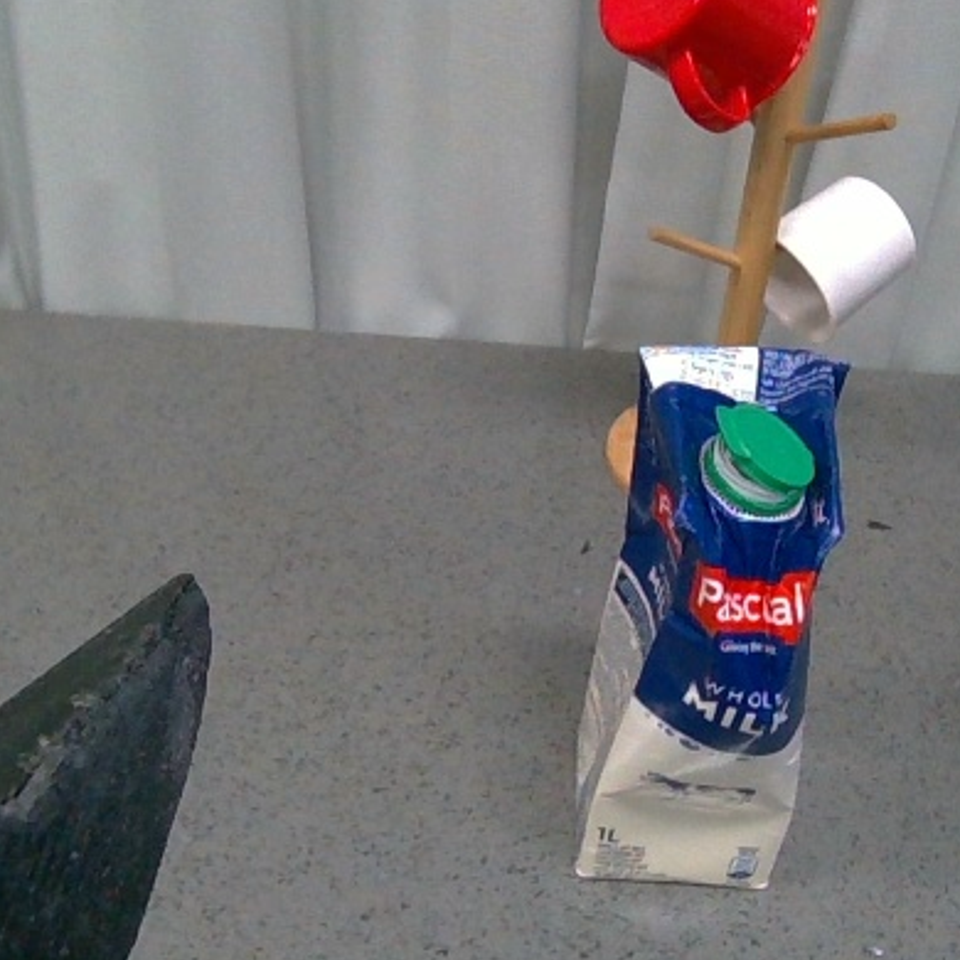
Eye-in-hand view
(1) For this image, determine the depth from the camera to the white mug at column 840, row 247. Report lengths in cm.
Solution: 51.7
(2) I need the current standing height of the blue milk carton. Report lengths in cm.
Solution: 20.0
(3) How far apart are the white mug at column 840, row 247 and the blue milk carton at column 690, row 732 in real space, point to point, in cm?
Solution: 31.2
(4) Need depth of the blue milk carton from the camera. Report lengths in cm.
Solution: 29.8
